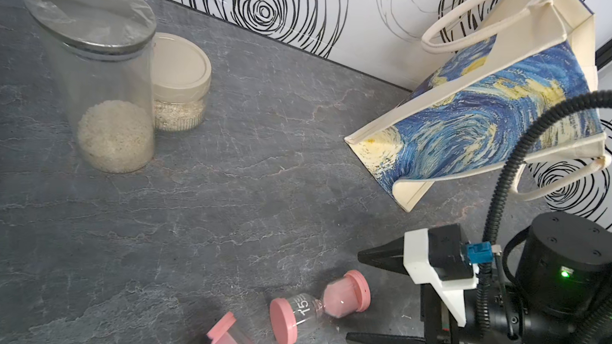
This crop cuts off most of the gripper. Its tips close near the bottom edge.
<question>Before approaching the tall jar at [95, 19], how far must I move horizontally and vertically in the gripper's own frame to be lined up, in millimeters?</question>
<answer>Left by 172 mm, up by 90 mm</answer>
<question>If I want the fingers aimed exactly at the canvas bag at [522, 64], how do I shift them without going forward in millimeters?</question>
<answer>Right by 190 mm, up by 51 mm</answer>
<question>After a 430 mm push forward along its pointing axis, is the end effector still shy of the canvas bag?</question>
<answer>No</answer>
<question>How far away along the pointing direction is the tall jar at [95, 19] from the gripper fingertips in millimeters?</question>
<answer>Approx. 160 mm</answer>
